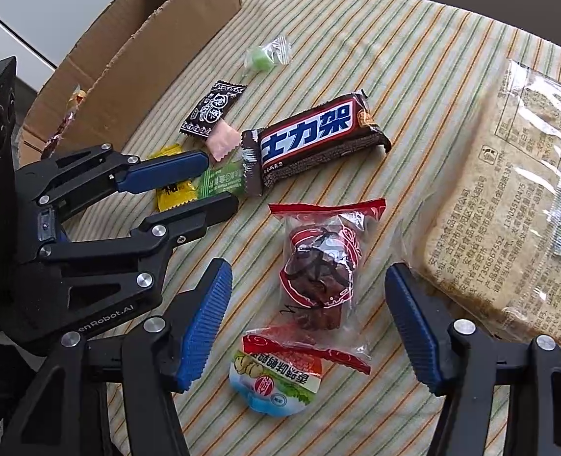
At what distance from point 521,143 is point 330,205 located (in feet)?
0.31

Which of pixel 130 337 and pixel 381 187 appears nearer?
pixel 130 337

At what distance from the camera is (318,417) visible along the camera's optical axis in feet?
0.41

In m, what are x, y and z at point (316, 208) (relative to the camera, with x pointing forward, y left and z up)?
(0.138, -0.016, 0.009)

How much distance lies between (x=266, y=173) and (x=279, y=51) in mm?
97

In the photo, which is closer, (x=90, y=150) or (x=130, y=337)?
(x=130, y=337)

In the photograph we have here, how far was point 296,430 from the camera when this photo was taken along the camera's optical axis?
0.417 feet

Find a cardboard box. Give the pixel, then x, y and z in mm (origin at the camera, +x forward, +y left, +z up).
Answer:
[146,41], at (182, 106, 138)

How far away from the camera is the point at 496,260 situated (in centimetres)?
8.4

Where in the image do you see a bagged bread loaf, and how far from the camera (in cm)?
(529, 213), 8.0 cm

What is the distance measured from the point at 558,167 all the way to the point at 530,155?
14 millimetres

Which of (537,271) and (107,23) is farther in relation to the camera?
(107,23)

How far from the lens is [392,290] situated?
10.6cm

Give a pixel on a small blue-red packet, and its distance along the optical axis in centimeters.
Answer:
[274, 374], 12.2 centimeters

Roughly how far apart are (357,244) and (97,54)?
0.37 meters

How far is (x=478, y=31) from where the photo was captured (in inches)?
5.30

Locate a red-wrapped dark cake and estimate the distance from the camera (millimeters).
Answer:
(320, 266), 112 millimeters

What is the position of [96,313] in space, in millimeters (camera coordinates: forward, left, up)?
(105, 76, -38)

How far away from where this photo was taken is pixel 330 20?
0.18 meters

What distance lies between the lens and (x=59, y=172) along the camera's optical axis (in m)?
0.15

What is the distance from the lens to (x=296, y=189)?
161mm
